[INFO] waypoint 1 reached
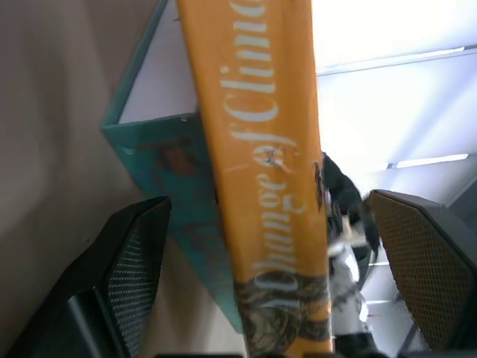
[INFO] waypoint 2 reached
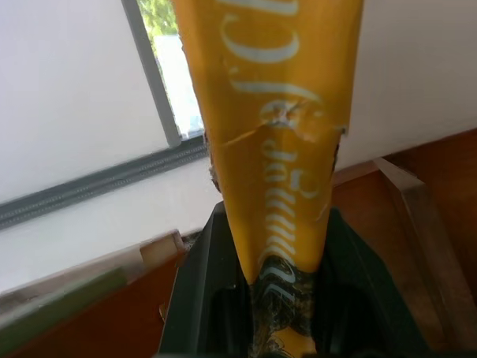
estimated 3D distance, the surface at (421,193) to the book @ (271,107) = 11.6 centimeters
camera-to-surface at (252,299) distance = 6.8 centimeters
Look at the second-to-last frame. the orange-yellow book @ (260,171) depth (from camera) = 7.3 centimeters
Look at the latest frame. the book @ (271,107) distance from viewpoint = 5.7 centimeters
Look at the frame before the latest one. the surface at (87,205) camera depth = 8.8 centimeters
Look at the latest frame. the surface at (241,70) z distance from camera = 5.4 centimeters
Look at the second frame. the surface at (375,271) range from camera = 6.4 centimeters
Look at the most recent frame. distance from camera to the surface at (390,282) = 6.3 centimeters
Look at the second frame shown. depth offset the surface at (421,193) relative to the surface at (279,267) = 7.8 centimeters
